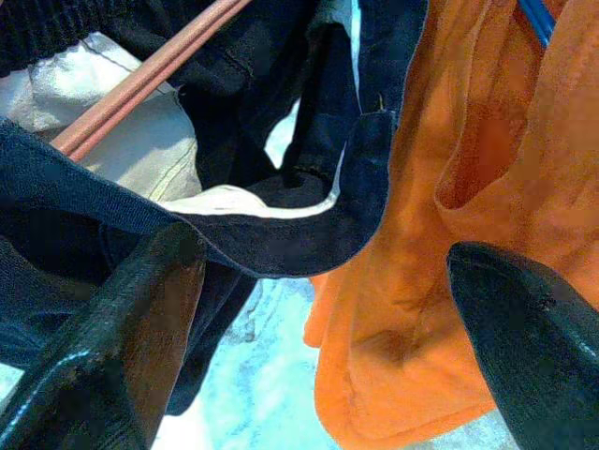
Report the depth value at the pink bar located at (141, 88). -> 13.1 cm
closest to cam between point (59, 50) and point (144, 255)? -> point (144, 255)
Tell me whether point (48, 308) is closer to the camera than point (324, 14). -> yep
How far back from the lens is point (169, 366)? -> 7.6 cm
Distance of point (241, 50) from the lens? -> 21.0 cm
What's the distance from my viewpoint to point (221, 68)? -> 20.6 cm
